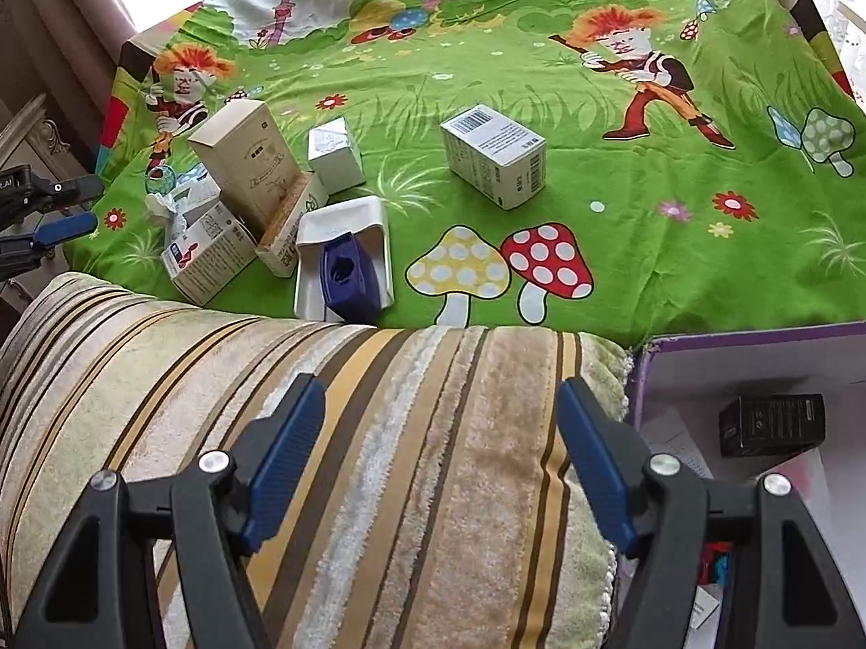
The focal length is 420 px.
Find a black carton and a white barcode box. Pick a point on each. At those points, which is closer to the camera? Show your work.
Black carton: pixel (772, 424), depth ≈ 20.7 cm
White barcode box: pixel (495, 164), depth ≈ 25.3 cm
Comparison: 20.7 < 25.3
Answer: black carton
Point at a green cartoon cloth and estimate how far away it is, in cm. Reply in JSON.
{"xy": [639, 201], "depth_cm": 26.0}
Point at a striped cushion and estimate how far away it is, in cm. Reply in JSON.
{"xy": [334, 458], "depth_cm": 12.9}
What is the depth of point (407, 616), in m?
0.090
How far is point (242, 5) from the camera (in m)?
0.551
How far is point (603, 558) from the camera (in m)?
0.119
